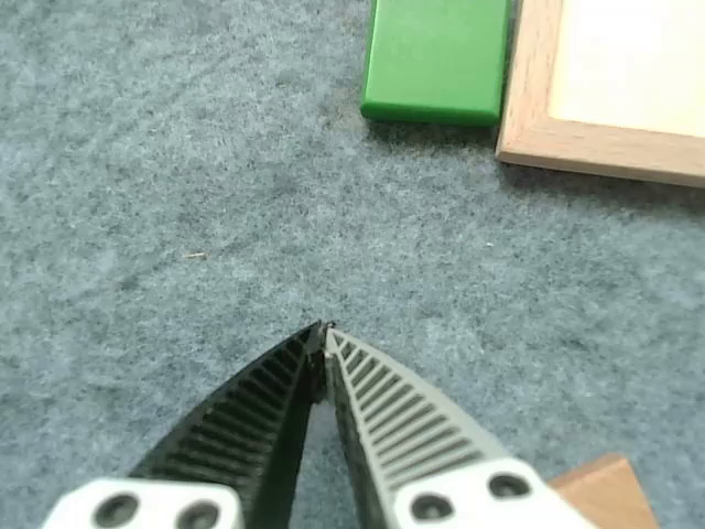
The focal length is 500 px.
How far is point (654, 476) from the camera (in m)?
0.122
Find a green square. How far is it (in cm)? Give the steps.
Pixel: (437, 57)
Opposite edges: (366, 56), (506, 64)
Span in pixels = √((506 − 366)² + (64 − 56)²) = 140 px
True span ≈ 3.5 cm
Depth = focal length × true span / span in pixels = 500 × 3.5 / 140 = 12.5 cm
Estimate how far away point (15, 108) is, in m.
0.148
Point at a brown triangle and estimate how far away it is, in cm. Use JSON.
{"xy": [600, 489], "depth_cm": 11.3}
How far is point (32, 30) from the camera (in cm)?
15.0
